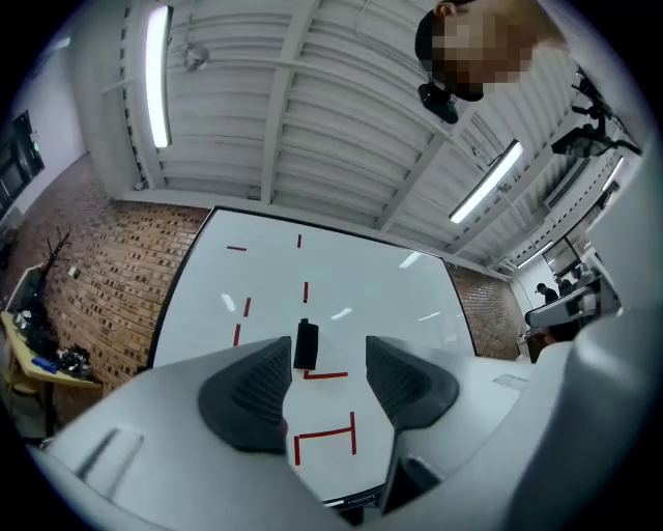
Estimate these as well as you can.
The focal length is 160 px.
The z-distance from the camera to the point at x=297, y=383 is 32 centimetres.
For the point at x=290, y=260 versus the point at x=307, y=210, the deeper object is the point at x=307, y=210.
From the lens, the point at x=231, y=227 is about 49 centimetres away.
Out of the point at x=454, y=145 and the point at x=395, y=228, closest to the camera is the point at x=454, y=145.
From where the picture was taken, the point at x=380, y=324 is about 47 centimetres away.
The point at x=231, y=227 and the point at x=297, y=383 are 52 centimetres apart.
